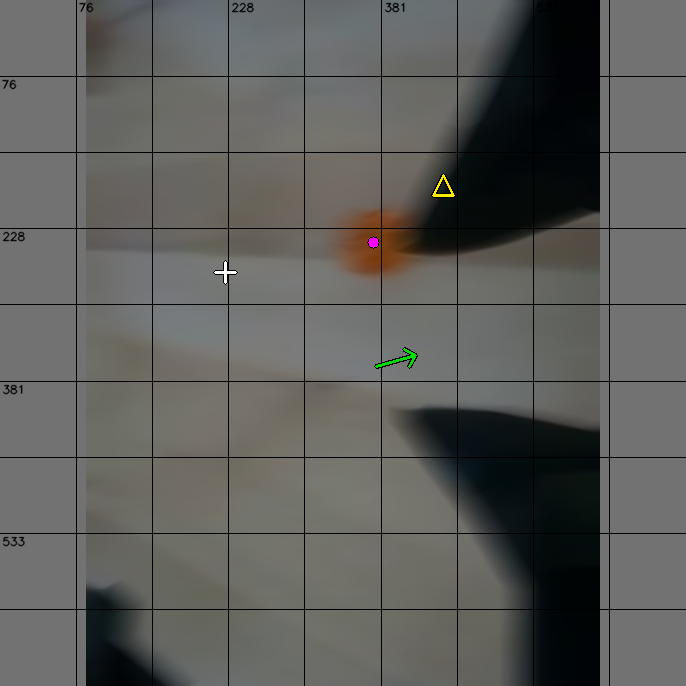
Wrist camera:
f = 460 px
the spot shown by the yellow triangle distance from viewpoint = 86 mm
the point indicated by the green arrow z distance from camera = 158 mm
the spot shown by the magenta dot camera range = 163 mm
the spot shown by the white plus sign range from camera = 211 mm
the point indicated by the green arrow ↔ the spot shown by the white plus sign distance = 100 mm
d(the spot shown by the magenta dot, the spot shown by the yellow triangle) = 77 mm
